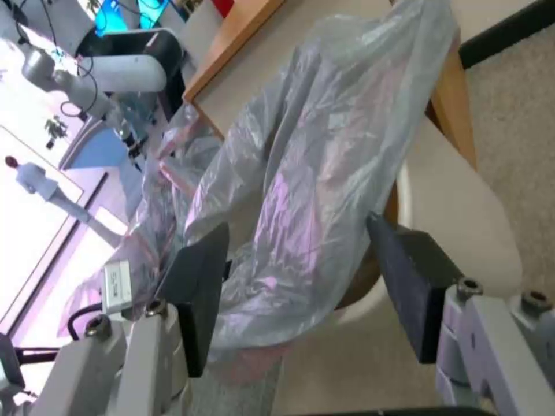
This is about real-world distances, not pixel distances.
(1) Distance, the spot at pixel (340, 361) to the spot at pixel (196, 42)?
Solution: 104.9 cm.
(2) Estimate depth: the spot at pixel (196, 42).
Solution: 114.6 cm.
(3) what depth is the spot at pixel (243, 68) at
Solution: 48.7 cm.
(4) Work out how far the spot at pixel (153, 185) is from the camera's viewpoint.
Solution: 114.3 cm.
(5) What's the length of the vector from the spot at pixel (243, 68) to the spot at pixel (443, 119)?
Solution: 33.9 cm.
